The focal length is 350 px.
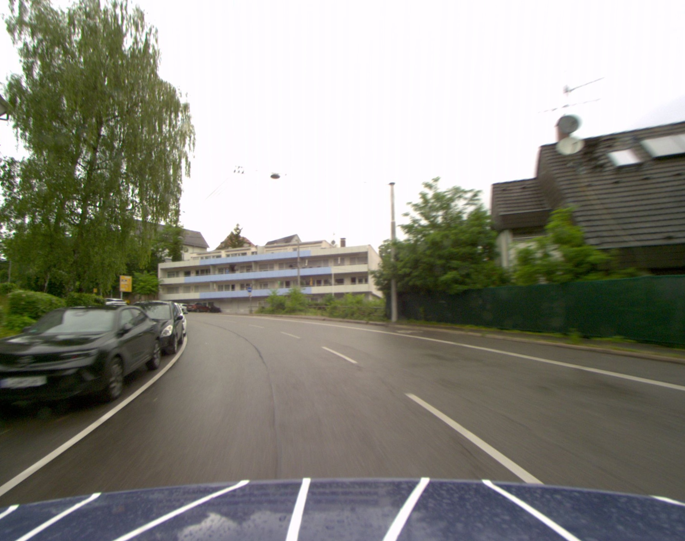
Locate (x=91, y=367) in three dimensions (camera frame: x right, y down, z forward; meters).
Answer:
(-3.69, 1.41, 4.67)

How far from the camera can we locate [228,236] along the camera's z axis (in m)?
77.3

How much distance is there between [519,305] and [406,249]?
6182 mm

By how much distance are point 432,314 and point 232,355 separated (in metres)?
11.7

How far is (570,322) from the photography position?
12122 mm

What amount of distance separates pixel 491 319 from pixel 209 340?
11.8 meters

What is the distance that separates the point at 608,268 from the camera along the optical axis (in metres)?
12.3

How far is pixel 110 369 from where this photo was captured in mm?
5096

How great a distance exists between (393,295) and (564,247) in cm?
891

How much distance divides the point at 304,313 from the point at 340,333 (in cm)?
1680

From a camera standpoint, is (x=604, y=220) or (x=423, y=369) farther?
(x=604, y=220)

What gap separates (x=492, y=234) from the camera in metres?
17.2

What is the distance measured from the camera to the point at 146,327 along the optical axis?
7.36 meters

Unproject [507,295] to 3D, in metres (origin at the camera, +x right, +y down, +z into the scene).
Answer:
(6.43, 1.07, 14.66)

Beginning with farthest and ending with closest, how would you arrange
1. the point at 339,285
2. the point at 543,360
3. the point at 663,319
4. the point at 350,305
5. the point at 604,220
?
1. the point at 339,285
2. the point at 350,305
3. the point at 604,220
4. the point at 663,319
5. the point at 543,360

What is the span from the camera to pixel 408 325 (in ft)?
62.4

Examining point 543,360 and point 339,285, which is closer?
point 543,360

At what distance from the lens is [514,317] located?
14.2 meters

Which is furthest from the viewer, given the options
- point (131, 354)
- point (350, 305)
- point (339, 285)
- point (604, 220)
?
point (339, 285)

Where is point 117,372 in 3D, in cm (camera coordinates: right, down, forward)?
(-385, 173, 546)

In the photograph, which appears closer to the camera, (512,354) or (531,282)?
(512,354)

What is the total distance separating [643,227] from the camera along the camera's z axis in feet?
42.9

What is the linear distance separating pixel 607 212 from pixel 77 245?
22.2 m
